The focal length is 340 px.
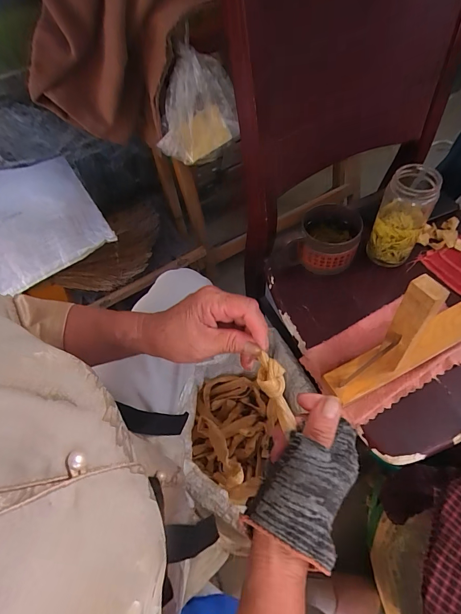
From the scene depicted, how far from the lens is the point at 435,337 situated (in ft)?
1.56

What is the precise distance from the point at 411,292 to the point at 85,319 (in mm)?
343

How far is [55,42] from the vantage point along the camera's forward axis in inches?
20.75

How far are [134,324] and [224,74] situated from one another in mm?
544

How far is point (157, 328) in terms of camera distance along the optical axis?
0.32 m

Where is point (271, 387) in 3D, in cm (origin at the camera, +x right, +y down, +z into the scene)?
(3.5, 6.9, 29.0)

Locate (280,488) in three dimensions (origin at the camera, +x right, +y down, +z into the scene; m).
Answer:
(0.034, 0.125, 0.233)

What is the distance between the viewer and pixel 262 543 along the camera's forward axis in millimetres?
233

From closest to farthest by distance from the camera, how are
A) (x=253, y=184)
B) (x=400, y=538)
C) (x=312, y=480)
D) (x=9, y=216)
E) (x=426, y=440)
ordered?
(x=312, y=480)
(x=426, y=440)
(x=400, y=538)
(x=9, y=216)
(x=253, y=184)

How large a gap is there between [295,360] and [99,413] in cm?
45.5

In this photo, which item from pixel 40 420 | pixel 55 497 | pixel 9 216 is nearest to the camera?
pixel 55 497

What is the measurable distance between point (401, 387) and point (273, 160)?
71.3cm

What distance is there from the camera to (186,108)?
0.63 metres

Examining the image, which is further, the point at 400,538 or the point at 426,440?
the point at 400,538

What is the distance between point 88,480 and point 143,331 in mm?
146

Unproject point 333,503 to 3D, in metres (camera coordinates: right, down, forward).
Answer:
(0.073, 0.138, 0.239)

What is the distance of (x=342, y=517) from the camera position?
77.5cm

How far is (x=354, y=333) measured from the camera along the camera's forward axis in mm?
508

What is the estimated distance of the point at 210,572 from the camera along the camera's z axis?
16.95 inches

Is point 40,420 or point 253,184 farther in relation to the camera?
point 253,184

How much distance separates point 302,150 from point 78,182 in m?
0.53

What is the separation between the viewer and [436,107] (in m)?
0.56

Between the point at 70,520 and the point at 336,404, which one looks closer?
the point at 70,520
